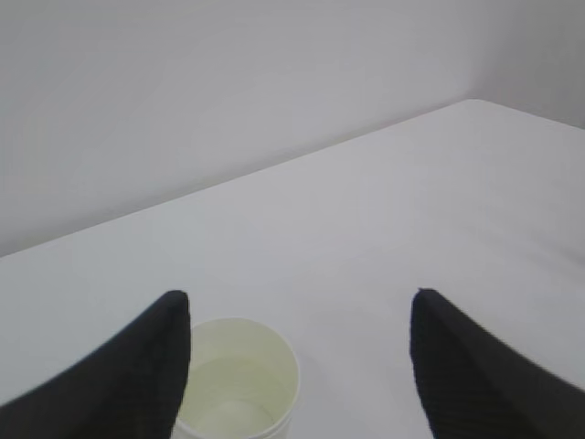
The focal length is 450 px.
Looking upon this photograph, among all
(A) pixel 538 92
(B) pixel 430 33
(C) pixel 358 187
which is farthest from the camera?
(A) pixel 538 92

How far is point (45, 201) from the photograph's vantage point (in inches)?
17.65

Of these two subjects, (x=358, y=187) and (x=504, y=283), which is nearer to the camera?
(x=504, y=283)

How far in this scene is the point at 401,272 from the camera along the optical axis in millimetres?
423

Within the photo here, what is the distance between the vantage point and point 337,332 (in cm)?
35.8

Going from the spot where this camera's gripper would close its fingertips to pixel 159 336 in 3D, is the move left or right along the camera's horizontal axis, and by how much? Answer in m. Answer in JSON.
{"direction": "left", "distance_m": 0.031}

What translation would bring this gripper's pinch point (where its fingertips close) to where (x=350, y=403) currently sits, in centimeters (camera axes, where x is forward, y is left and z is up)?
(18.5, -3.7, -10.2)

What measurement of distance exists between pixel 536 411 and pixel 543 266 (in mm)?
424

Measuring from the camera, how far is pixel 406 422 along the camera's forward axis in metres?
0.295

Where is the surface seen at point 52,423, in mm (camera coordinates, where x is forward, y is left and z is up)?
(64, 34, -31)

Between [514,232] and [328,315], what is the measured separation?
242mm

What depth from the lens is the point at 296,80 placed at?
57.0 centimetres

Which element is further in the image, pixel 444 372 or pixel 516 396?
pixel 444 372

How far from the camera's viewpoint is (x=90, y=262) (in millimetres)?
424

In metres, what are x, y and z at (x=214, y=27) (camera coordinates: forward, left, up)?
(0.466, 0.081, 0.182)

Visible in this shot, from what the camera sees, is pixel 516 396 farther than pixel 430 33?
No

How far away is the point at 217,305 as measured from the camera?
38.0 cm

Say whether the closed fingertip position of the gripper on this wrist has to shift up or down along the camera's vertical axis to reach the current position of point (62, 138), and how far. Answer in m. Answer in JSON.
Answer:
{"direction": "up", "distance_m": 0.094}

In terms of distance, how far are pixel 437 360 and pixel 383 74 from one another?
62.4 cm

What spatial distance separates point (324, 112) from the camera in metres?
0.634

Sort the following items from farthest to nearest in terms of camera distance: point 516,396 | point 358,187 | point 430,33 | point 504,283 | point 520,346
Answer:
point 430,33 → point 358,187 → point 504,283 → point 520,346 → point 516,396

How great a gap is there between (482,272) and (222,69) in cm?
34.0

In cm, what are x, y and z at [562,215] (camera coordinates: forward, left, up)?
(51.6, -30.7, -1.2)

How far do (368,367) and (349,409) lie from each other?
0.126 feet

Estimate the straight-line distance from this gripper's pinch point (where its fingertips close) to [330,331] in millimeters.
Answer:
250

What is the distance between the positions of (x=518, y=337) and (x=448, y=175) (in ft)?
0.904

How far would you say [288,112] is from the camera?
590 mm
